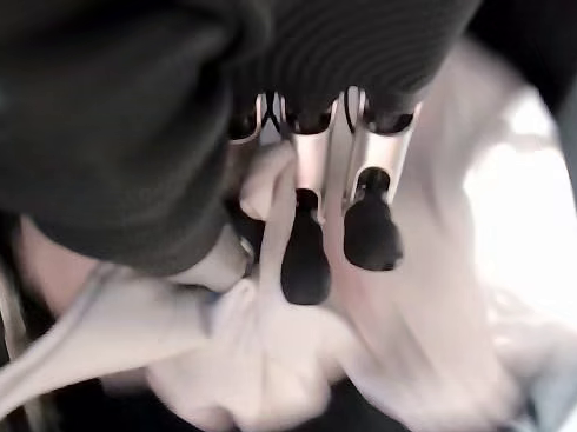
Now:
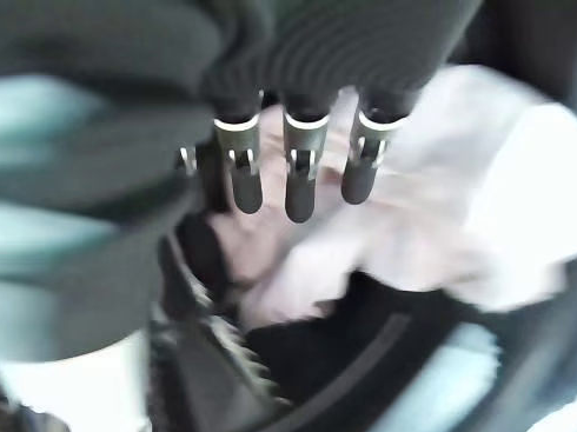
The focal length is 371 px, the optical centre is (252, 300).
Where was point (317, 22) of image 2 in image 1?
on the gripper
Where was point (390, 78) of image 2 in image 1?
on the gripper
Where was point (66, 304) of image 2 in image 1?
moved
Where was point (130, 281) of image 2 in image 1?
moved
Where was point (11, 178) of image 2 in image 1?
moved
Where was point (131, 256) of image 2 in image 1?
moved
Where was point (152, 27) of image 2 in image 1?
on the gripper
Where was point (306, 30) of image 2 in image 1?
on the gripper
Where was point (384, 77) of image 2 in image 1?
on the gripper
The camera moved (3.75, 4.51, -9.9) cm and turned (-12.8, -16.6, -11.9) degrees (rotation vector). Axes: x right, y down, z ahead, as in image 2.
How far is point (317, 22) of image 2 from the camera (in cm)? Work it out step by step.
In image 1: it moves with the camera, so can't triangulate
Depth ≈ 5.3 cm
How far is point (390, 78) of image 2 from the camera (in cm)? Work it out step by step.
In image 1: it moves with the camera, so can't triangulate
Depth ≈ 6.5 cm
